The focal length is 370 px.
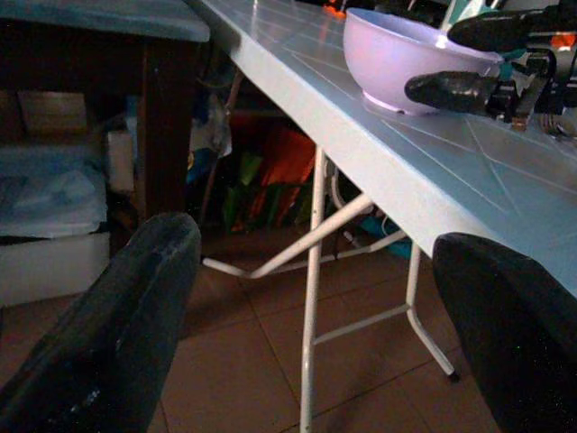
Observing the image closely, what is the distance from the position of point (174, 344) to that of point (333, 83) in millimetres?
330

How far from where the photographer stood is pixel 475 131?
1.135ft

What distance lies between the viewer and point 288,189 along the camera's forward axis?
1.18 meters

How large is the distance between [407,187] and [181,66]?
0.32 m

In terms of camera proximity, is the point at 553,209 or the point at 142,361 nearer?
the point at 142,361

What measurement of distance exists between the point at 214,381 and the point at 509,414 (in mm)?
865

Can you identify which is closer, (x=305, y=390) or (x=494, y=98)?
(x=494, y=98)

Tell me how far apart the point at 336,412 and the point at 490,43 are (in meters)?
0.81

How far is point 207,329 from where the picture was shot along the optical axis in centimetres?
92.4

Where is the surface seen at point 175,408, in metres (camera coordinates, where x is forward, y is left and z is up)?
(0.774, 0.252, -0.403)

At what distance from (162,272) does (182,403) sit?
83.9 cm

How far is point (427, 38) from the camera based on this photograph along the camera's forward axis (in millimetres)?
369

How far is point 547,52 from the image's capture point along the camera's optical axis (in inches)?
9.07

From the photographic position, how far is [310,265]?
70.7cm

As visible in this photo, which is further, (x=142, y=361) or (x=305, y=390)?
(x=305, y=390)

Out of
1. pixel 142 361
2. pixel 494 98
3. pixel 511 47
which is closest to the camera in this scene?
pixel 142 361

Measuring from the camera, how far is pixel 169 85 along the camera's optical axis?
43.3 cm

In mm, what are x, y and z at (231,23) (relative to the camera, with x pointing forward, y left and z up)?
(463, 80, 252)

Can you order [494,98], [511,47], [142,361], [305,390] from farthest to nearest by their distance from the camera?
[305,390], [511,47], [494,98], [142,361]

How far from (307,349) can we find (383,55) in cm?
58.1

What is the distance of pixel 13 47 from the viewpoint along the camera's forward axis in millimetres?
342

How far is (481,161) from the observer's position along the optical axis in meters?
0.29

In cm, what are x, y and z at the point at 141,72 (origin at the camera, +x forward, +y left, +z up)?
(41.3, 17.3, 16.8)
